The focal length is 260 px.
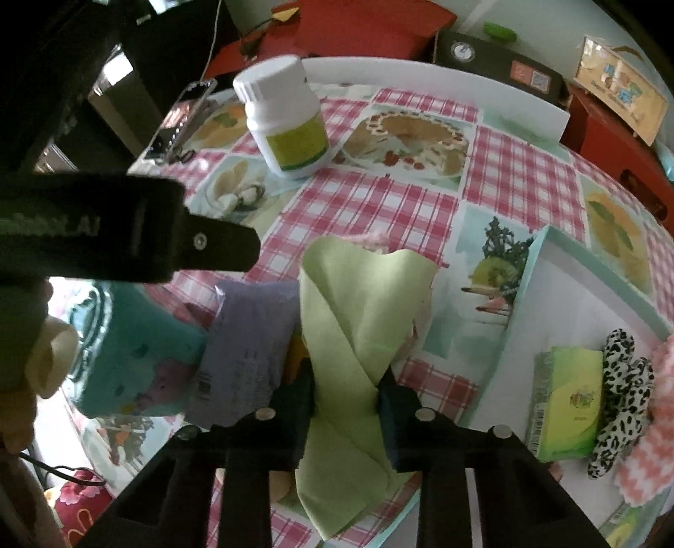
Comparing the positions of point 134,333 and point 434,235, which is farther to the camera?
point 434,235

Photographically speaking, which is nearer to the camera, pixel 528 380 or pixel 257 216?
pixel 528 380

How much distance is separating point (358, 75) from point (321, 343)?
1.276ft

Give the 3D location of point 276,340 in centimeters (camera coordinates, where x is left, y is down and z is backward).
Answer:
(3.6, 2.4, -14.1)

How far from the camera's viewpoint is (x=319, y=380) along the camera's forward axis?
0.108 m

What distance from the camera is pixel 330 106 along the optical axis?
247 mm

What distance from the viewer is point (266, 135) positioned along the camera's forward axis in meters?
0.160

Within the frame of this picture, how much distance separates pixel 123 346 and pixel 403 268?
13.3cm

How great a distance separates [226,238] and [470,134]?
0.253 metres

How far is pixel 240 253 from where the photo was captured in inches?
3.75

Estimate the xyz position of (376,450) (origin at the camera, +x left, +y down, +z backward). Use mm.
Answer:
(-16, 72, -106)

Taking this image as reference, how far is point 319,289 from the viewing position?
12.2cm

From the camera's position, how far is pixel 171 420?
0.147 meters

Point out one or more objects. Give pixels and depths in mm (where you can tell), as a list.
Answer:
- pink-white cloth (657,422)
- leopard scrunchie (619,392)
- green tissue pack (567,405)
- light green folded cloth (358,321): 114 mm
- white box (560,337): 123 mm
- purple soft pack (249,350): 137 mm

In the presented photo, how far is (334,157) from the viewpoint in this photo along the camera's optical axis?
0.701ft

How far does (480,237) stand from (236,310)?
168 millimetres

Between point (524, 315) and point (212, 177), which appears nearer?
point (524, 315)

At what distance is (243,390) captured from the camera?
5.02 inches
